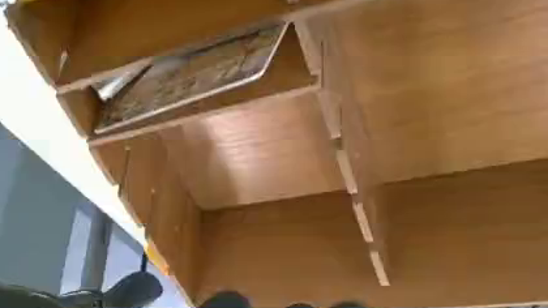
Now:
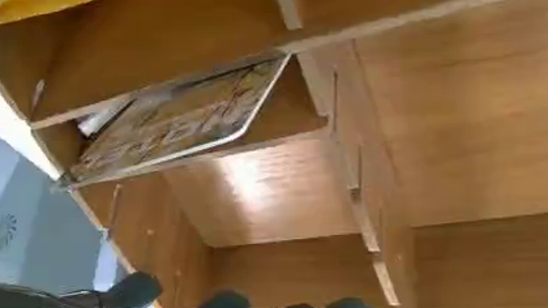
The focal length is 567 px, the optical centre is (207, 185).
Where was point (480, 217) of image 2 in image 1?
[438, 172]
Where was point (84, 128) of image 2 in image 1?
[102, 93]
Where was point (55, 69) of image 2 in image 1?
[78, 41]
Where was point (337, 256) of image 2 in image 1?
[318, 211]
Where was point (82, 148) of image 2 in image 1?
[100, 110]
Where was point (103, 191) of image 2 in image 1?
[115, 151]
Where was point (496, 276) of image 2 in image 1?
[452, 220]
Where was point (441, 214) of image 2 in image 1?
[405, 171]
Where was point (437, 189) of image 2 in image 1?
[402, 149]
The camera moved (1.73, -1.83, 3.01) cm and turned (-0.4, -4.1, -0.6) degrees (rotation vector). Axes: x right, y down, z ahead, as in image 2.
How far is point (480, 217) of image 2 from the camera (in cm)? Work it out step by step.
Same point in image 1: (438, 172)
Lens distortion: small
Without the rotation = (438, 172) rotated by (0.4, 4.1, 0.6) degrees = (487, 170)
Parallax in y = 170 - 217 = -47 px
Pixels from centre = 170 - 185 = -15 px
Depth = (focal length * move down - pixels from centre * move ahead) / parallax = (567 * (-1.83) - (-15) * 3.01) / (-47) = (-1037.61 - (-45.15)) / (-47) = -992.46 / (-47) = 21.1 cm
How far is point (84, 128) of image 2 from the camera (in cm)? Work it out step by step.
Same point in image 1: (102, 93)
Lens distortion: small
Without the rotation = (102, 93) rotated by (0.4, 4.1, 0.6) degrees = (144, 89)
Parallax in x = 144 - 84 = 60 px
Pixels from centre = 144 - 207 = -63 px
Depth = (focal length * move right - pixels from centre * move ahead) / parallax = (567 * 1.73 - (-63) * 3.01) / 60 = (980.91 - (-189.63)) / 60 = 1170.54 / 60 = 19.5 cm
